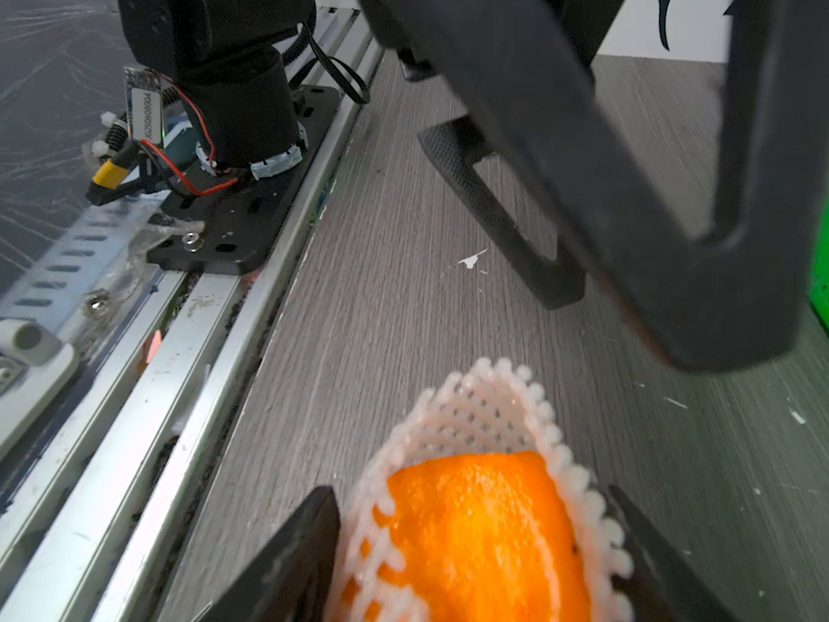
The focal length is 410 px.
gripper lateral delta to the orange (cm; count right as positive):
0.6
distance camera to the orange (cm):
7.9
